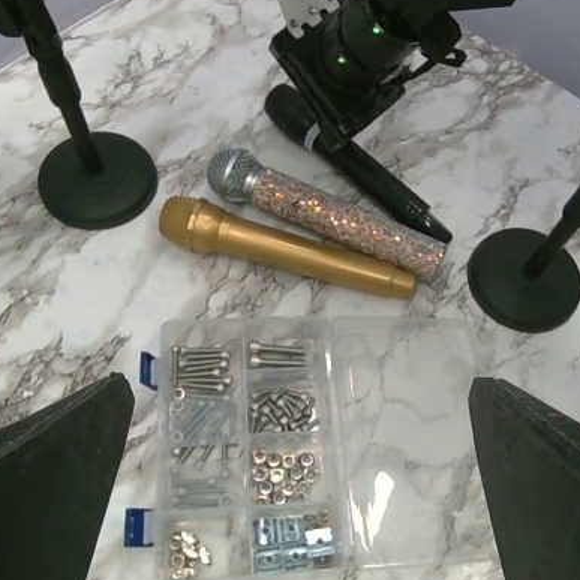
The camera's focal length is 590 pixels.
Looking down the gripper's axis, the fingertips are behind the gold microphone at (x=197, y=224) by 311mm.
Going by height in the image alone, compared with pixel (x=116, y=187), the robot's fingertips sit lower.
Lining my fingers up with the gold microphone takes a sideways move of 108mm to the left.
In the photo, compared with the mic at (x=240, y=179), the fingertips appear lower.
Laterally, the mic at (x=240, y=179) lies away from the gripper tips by 75mm to the left.
